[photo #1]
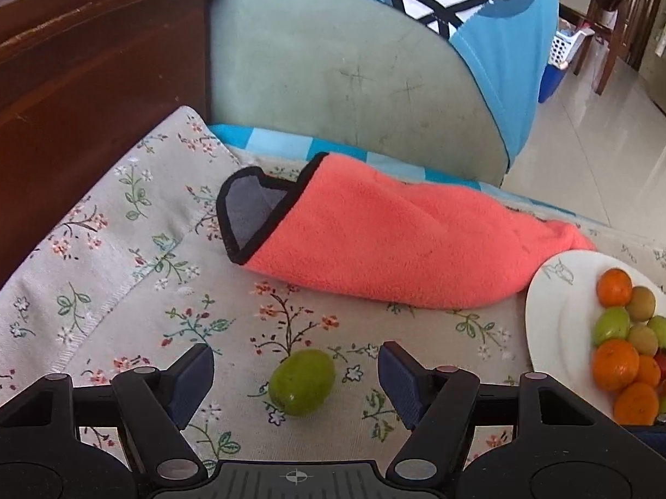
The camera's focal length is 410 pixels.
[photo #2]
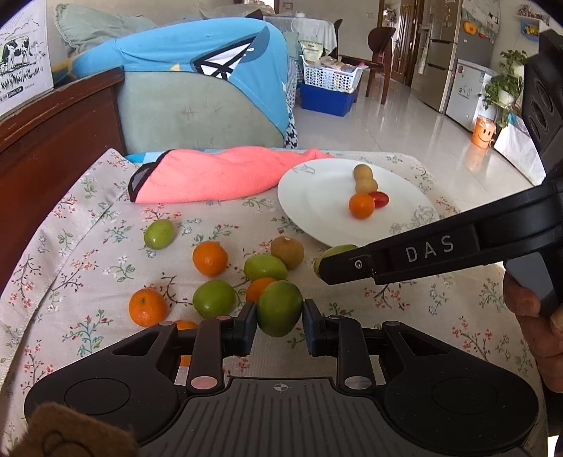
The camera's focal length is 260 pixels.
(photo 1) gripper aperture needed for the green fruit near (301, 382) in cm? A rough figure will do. 4 centimetres
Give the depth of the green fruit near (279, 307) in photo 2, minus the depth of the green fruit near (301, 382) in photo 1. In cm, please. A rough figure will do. -5 centimetres
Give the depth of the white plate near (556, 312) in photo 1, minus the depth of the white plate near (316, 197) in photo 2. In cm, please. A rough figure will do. -8 centimetres
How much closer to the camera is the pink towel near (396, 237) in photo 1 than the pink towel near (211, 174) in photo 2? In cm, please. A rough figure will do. 7 centimetres
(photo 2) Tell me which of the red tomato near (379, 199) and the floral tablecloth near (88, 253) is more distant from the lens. the red tomato
